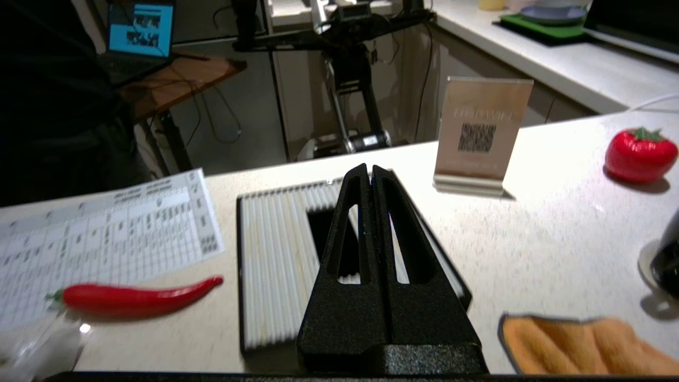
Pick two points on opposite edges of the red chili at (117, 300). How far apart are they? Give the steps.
Physical span ≈ 14.1 cm
Opposite edges: (65, 304), (205, 295)
Apparent span = √((205 - 65)² + (304 - 295)²) = 140 px
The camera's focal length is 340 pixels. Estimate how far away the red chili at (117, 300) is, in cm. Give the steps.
Depth = focal length · physical span / apparent span = 340 · 14.1 / 140 = 34.2 cm
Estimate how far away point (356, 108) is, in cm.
191.7
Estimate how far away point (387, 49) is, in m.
1.713
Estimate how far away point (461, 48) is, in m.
1.265
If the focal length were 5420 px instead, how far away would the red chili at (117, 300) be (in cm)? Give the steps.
Depth = focal length · physical span / apparent span = 5420 · 14.1 / 140 = 545.9 cm
